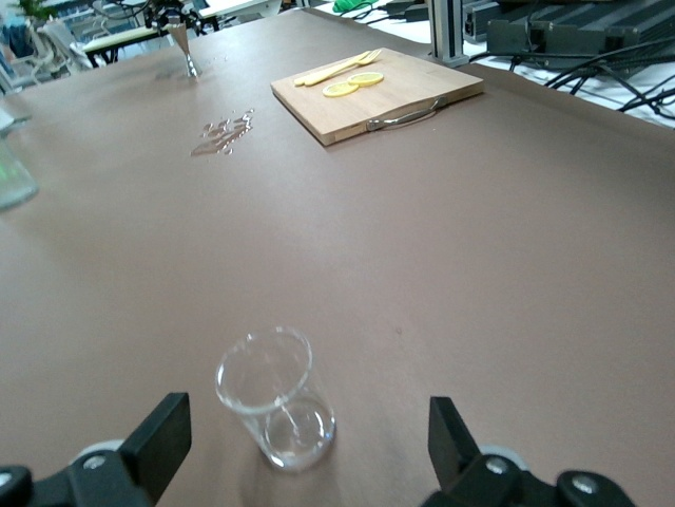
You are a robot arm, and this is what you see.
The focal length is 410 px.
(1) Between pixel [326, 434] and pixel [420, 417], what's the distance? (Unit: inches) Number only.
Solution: 2.0
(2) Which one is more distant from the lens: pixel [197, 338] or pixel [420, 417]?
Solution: pixel [197, 338]
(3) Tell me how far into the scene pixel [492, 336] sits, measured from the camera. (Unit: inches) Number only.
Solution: 9.8
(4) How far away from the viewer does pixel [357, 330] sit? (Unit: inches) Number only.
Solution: 10.9
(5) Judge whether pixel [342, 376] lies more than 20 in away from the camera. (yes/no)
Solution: no
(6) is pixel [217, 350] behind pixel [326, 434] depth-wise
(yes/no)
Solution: yes
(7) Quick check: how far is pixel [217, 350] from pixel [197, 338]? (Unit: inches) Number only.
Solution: 0.9
